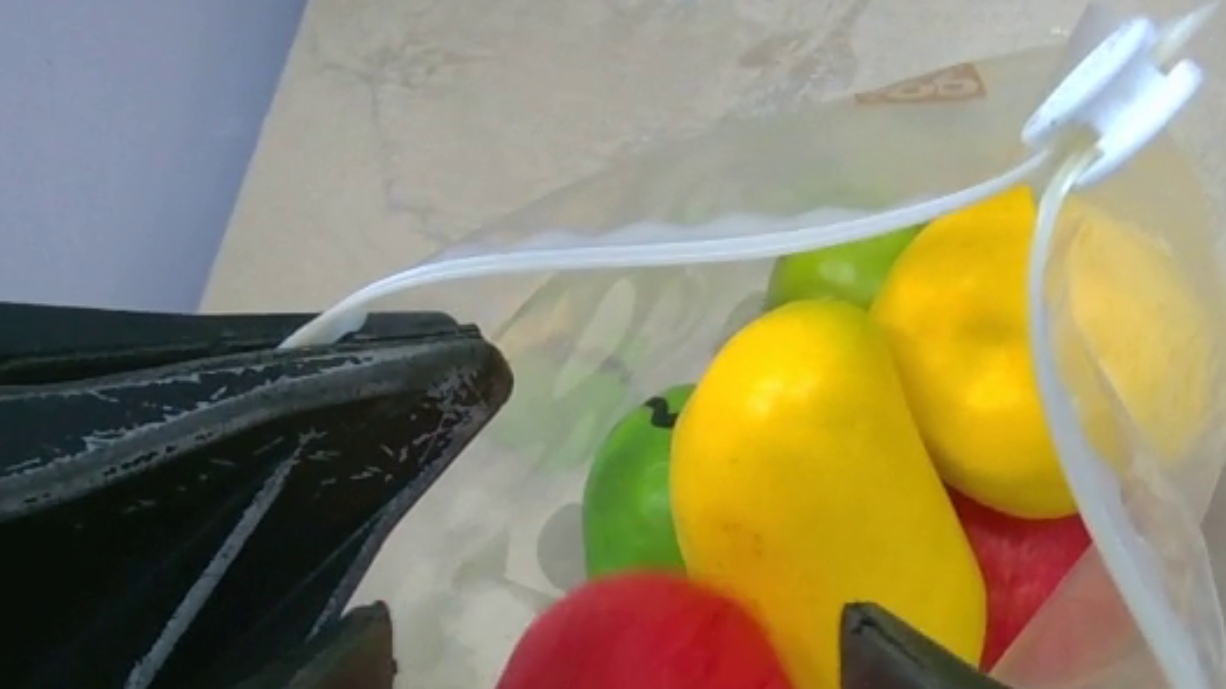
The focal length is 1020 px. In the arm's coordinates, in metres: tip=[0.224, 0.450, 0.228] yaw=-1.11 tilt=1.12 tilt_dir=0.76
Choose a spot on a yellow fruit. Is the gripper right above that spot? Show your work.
Yellow fruit: at (813, 517)
Going straight down, the gripper lands at: (805, 654)
Error right in the image ≈ 0.005 m
Error up in the image ≈ 0.028 m
Image right, in the arm's axes = (cos(yaw), sin(yaw)) = (cos(-1.11), sin(-1.11)) = (0.445, -0.896)
Image up, in the arm's axes = (-sin(yaw), cos(yaw)) = (0.896, 0.445)
Move = error right * image right + error up * image up = 0.005 * (0.445, -0.896) + 0.028 * (0.896, 0.445) = (0.027, 0.008) m
Goal = tip + move = (0.224, 0.450) + (0.027, 0.008) = (0.251, 0.458) m
Distance to move = sqrt(0.027^2 + 0.008^2) = 0.028 m
Lined up (within 0.02 m)? 0.028 >= 0.02, so no
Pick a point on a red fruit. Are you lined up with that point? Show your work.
Red fruit: at (1028, 547)
Going straight down, the gripper lands at: (805, 654)
Error right in the image ≈ 0.037 m
Error up in the image ≈ 0.025 m
Image right, in the arm's axes = (cos(yaw), sin(yaw)) = (cos(-1.11), sin(-1.11)) = (0.445, -0.896)
Image up, in the arm's axes = (-sin(yaw), cos(yaw)) = (0.896, 0.445)
Move = error right * image right + error up * image up = 0.037 * (0.445, -0.896) + 0.025 * (0.896, 0.445) = (0.039, -0.022) m
Goal = tip + move = (0.224, 0.450) + (0.039, -0.022) = (0.263, 0.428) m
Distance to move = sqrt(0.039^2 + (-0.022)^2) = 0.045 m
Lined up (within 0.02 m)? 0.045 >= 0.02, so no
